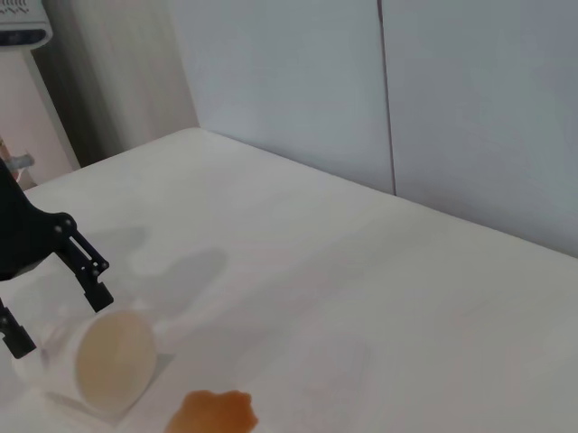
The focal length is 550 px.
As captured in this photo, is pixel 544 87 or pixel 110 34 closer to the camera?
pixel 544 87

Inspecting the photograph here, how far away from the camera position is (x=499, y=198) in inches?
19.76

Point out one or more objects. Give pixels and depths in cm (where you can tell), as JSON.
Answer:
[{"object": "cup", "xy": [104, 362]}, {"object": "blot", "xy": [212, 416], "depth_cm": 36.9}]

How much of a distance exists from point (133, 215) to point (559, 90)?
470 millimetres

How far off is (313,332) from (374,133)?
254 mm

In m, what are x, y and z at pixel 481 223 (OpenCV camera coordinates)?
(0.181, 0.005, 0.532)

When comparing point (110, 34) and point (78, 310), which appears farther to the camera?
point (110, 34)

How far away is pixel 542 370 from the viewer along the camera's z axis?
0.36 meters

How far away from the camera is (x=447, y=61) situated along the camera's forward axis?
480 mm

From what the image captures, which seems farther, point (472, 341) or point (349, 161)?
point (349, 161)

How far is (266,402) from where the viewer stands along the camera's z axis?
14.66 inches

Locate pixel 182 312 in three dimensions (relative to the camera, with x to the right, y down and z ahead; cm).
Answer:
(-9.7, 8.2, 47.5)

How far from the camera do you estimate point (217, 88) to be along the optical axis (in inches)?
31.55

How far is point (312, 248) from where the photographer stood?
532 mm

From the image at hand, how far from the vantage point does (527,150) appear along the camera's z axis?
0.46 meters

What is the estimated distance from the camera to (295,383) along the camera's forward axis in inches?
15.11

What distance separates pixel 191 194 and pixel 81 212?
0.14 m

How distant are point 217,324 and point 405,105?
0.28 meters
